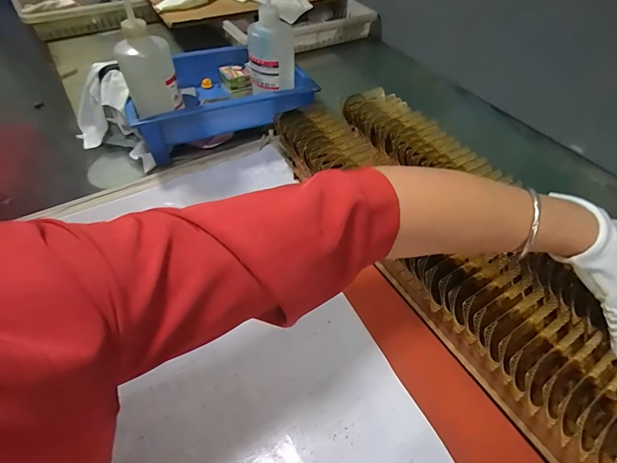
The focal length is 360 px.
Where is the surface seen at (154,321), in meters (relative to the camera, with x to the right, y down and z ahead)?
(-0.072, 0.042, 0.171)

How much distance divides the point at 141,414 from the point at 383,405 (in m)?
0.235

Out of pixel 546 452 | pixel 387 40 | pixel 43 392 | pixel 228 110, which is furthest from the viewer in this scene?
pixel 387 40

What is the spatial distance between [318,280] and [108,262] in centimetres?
11.7

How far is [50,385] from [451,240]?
24.6cm

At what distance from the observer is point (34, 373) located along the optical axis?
0.123 metres

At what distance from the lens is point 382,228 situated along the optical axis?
0.240 meters

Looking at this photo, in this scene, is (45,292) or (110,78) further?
(110,78)

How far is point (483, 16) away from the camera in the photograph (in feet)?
2.694

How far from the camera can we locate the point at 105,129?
0.644 m

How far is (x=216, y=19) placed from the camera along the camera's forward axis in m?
0.913

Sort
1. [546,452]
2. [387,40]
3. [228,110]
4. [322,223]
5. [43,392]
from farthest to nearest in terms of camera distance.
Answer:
[387,40], [228,110], [546,452], [322,223], [43,392]

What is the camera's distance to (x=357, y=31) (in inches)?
38.09

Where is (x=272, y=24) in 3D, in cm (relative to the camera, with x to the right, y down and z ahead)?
(-5.7, -32.4, 55.9)

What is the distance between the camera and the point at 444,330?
388mm

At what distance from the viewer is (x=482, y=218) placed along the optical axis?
258mm

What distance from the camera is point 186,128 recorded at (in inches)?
22.79

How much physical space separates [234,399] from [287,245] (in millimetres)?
233

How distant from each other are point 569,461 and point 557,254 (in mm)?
176

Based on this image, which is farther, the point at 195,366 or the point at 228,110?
the point at 228,110

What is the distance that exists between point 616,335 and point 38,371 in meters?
0.394

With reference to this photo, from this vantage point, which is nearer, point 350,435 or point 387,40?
point 350,435

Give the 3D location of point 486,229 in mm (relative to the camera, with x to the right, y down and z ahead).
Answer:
(133, -1, 262)
